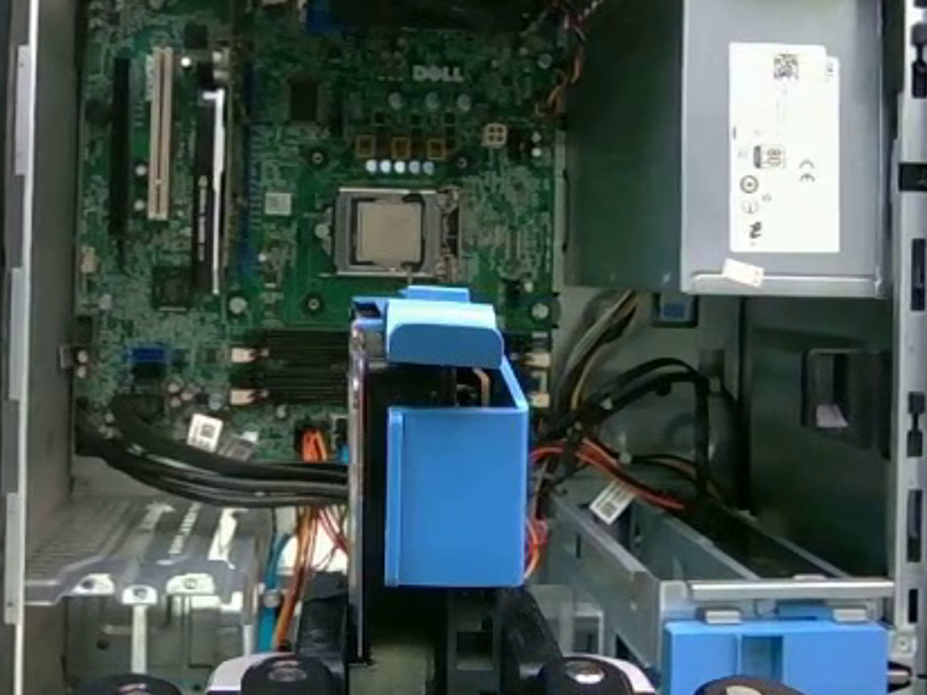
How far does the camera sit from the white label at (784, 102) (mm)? 331 millimetres
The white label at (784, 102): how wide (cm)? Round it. 4 centimetres
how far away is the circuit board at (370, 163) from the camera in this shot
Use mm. 453 millimetres
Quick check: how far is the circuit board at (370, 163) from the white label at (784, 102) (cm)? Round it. 20 centimetres
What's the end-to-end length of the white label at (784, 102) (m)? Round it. 0.08 metres
